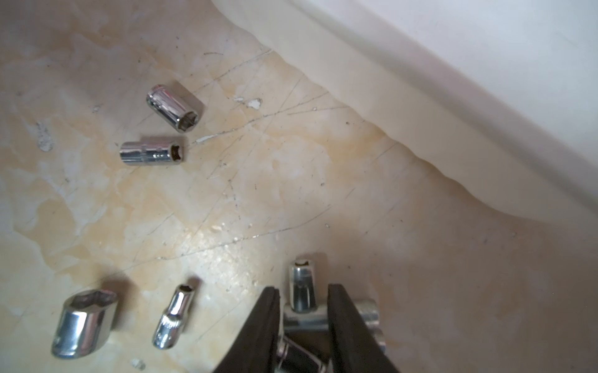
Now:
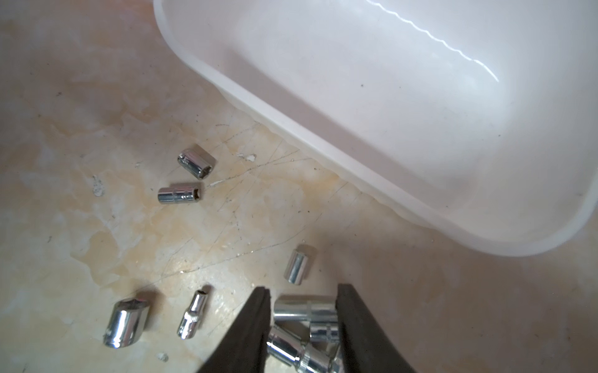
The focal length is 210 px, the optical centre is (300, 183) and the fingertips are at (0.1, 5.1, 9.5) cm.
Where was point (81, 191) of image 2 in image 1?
[22, 143]
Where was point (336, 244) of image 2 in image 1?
[373, 232]
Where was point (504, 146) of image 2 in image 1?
out of view
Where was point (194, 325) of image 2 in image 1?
[176, 331]
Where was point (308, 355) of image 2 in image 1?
out of view
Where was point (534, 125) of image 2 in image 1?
out of view
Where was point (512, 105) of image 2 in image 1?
out of view
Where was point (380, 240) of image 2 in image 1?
[437, 229]
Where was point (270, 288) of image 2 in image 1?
[280, 288]
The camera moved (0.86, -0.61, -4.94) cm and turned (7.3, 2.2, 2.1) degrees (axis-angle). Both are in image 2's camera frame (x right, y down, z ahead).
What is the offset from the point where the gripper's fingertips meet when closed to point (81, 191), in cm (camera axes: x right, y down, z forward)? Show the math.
Same point in image 1: (22, 143)
Lens distortion: small
Without the rotation = (22, 143) rotated by (-7.3, -2.2, -2.1) degrees = (2, 180)
Disparity in x = 2 - 81 = -79 px
Pixels from centre = 2 - 300 = -298 px
Depth = (focal length * move right - pixels from centre * move ahead) / disparity = (210 * 0.86 - (-298) * (-4.94)) / (-79) = (180.6 - 1472.12) / (-79) = -1291.52 / (-79) = 16.3 cm
Right of the camera = (x - centre x) * depth / focal length = (81 - 300) * 16.3 / 210 = -17.0 cm
Down from the camera = (y - centre y) * depth / focal length = (191 - 183) * 16.3 / 210 = 0.6 cm
From the fingertips = (right, down, depth) - fingertips = (-17.0, 0.6, 16.3) - (0.1, 5.1, 9.5) = (-17.1, -4.5, 6.8) cm
Between the fingers? no
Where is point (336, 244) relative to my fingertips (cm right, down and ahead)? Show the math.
Same point in image 1: (373, 232)
Lens distortion: small
Without the rotation = (373, 232) rotated by (-7.3, -2.2, -2.1) degrees = (369, 258)
Disparity in x = 369 - 336 = 33 px
Pixels from centre = 369 - 300 = 69 px
Depth = (focal length * move right - pixels from centre * move ahead) / disparity = (210 * 0.86 - 69 * (-4.94)) / 33 = (180.6 - (-340.86)) / 33 = 521.46 / 33 = 15.8 cm
Right of the camera ≈ 2.7 cm
Down from the camera ≈ 4.3 cm
From the fingertips = (right, down, depth) - fingertips = (2.7, 4.3, 15.8) - (0.1, 5.1, 9.5) = (2.6, -0.8, 6.3) cm
Between the fingers? no
